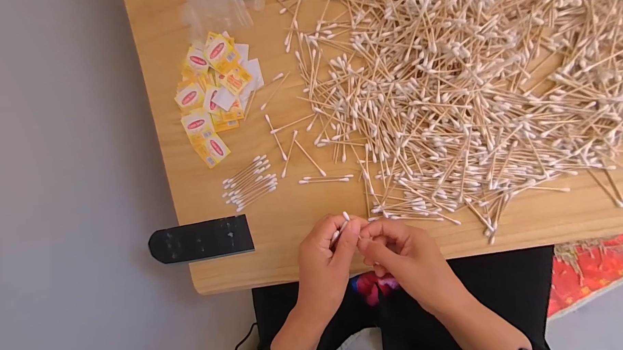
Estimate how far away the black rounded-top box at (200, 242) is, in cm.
41.7
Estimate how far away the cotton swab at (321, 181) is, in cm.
38.4
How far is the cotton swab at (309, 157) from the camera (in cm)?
38.4
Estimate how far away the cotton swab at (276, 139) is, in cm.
38.8
